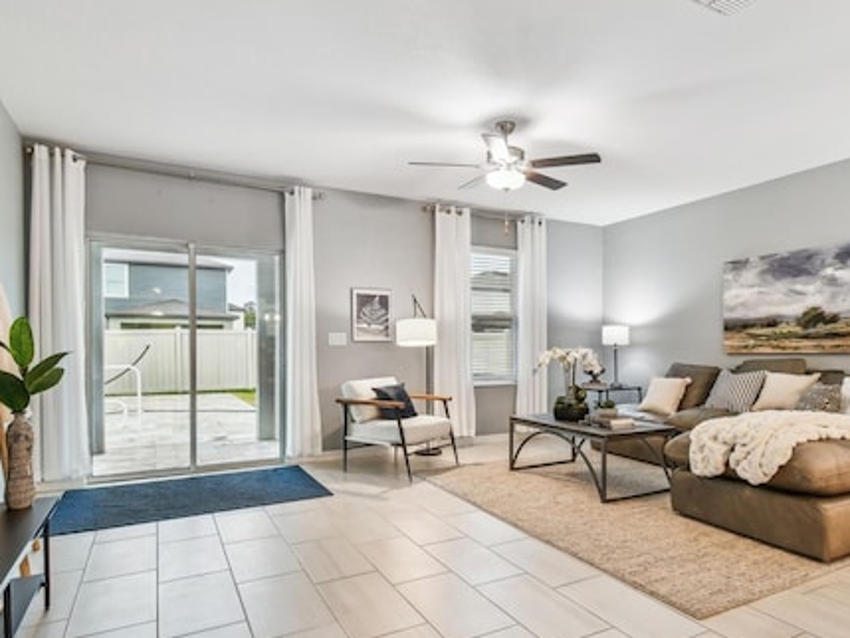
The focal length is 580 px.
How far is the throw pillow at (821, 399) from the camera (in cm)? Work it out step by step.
Opposite edges: (798, 400), (841, 399)
Physical size ≈ 32.1 cm
Size in the image = √((841 − 798)² + (400 − 399)²) = 43 px
Distance = focal length × physical size ÷ size in the image = 580 × 32.1 ÷ 43 = 433.0 cm
